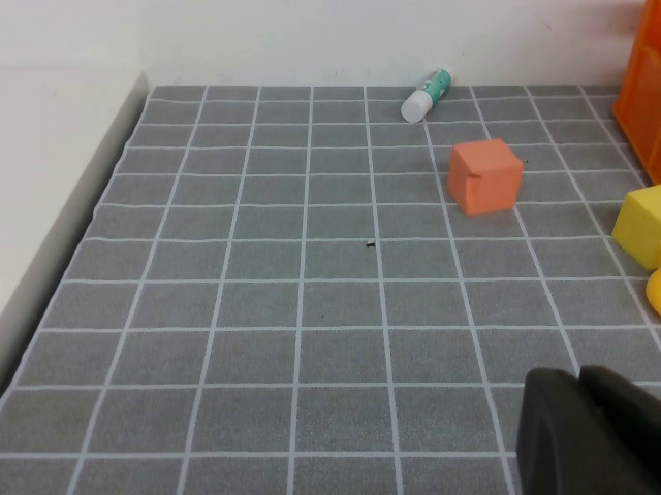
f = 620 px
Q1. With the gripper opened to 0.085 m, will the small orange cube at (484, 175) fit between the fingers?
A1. yes

